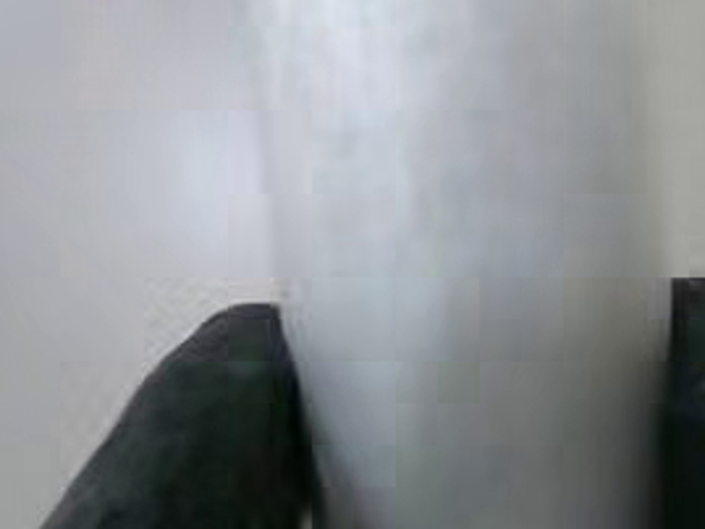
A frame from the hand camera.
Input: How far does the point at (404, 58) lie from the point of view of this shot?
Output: about 2.9 inches
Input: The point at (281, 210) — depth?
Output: about 3.3 inches
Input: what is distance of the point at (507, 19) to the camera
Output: about 2.8 inches
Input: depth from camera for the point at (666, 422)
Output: about 3.3 inches
